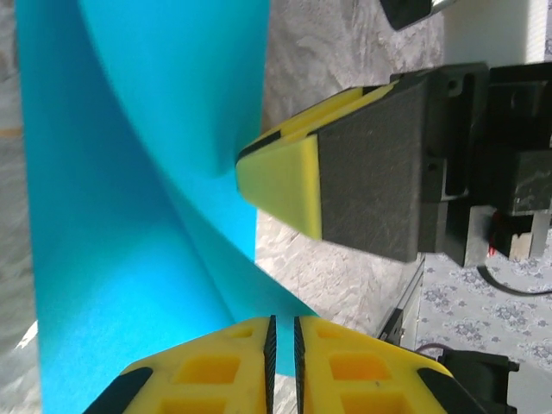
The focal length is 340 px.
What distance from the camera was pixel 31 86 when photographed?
80mm

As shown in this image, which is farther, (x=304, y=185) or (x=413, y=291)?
(x=413, y=291)

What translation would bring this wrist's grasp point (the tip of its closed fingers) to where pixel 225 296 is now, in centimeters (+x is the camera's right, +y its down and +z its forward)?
(-2.6, 0.4, 5.7)

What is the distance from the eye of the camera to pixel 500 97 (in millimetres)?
104

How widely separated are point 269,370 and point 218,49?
11.4cm

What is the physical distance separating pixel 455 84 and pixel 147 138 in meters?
0.098

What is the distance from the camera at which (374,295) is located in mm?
383

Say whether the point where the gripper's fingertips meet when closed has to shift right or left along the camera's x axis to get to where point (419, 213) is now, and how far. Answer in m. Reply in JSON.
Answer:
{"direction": "right", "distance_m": 0.046}

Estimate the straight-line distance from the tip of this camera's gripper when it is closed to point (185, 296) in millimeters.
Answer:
55

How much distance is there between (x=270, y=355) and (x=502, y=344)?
2.326 feet

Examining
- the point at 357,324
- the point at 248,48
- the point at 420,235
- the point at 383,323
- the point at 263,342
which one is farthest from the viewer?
the point at 383,323

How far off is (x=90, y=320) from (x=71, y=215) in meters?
0.033

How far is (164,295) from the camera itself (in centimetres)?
12.3

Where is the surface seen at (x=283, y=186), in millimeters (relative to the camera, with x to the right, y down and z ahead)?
(1, -7, 115)

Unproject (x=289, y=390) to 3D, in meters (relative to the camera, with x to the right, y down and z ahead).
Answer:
(0.006, 0.120, 0.221)

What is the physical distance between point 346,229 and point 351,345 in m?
0.046

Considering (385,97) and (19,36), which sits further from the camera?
(385,97)

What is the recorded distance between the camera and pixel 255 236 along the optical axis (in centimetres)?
16.7

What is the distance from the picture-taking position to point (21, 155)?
3.16 inches

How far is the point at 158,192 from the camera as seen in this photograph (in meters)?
0.116

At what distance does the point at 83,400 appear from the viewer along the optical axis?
102mm

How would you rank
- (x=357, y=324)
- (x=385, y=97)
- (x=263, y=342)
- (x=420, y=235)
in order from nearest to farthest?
(x=263, y=342)
(x=385, y=97)
(x=420, y=235)
(x=357, y=324)

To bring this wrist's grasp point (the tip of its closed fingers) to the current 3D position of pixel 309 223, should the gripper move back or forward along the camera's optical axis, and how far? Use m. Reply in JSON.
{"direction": "forward", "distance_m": 0.019}

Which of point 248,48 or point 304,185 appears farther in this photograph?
point 248,48

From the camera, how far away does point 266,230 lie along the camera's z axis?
175mm

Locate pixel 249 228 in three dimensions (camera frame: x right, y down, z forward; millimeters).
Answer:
(-15, 10, 162)
